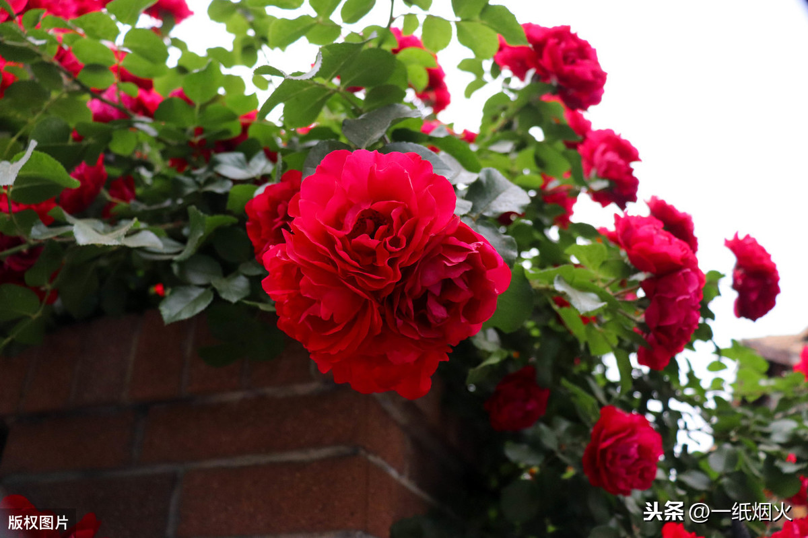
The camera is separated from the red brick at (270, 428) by 57.9cm.
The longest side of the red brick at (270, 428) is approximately 17.4cm.
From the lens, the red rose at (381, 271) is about 37.2cm away.
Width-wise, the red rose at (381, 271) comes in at 11.8cm.
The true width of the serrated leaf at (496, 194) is 2.5cm.
